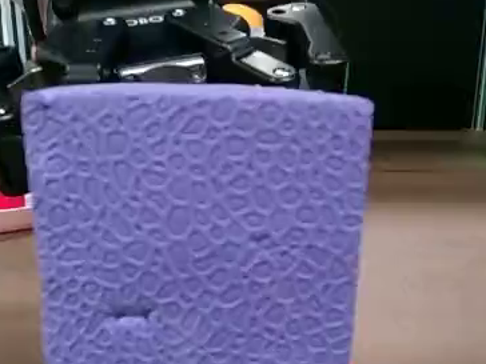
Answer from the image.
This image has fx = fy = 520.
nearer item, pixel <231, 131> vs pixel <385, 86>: pixel <231, 131>
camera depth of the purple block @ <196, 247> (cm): 9.2
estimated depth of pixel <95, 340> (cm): 9.6
